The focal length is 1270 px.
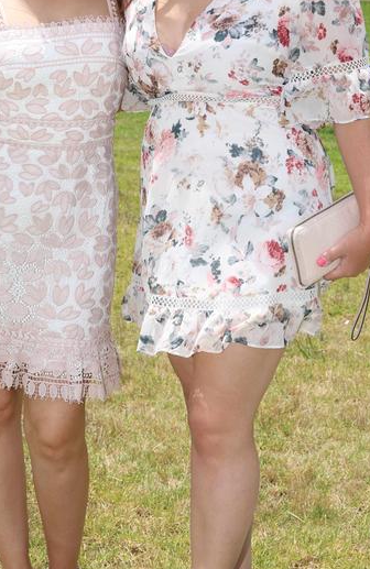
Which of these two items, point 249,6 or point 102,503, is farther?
point 102,503

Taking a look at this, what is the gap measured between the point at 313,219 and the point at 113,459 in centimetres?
181

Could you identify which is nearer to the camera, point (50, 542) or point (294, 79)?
point (294, 79)

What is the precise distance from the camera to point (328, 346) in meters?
5.41

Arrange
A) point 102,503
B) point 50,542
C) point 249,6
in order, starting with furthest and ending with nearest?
point 102,503 → point 50,542 → point 249,6

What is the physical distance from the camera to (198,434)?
9.46 ft

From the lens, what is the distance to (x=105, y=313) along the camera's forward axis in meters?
3.11

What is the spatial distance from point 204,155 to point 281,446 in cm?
187

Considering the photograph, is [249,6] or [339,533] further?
[339,533]

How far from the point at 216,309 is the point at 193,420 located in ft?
0.94

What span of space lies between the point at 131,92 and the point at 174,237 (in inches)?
17.5

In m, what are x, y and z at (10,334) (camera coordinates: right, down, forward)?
(-0.42, 0.12, 3.06)

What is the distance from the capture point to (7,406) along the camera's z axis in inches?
125

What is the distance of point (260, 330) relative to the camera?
9.12ft

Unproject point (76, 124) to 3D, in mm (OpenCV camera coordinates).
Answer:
(-254, -374, 2961)

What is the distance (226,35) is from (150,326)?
0.67 m

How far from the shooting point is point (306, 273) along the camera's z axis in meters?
2.77

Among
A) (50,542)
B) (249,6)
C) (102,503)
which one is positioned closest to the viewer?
(249,6)

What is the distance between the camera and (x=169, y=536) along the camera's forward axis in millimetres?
3806

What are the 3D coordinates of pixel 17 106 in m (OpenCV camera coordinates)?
(-0.39, -0.41, 2.92)

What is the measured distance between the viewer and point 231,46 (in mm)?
2715

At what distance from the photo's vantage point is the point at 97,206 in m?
3.05

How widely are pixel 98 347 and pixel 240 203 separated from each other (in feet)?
1.86
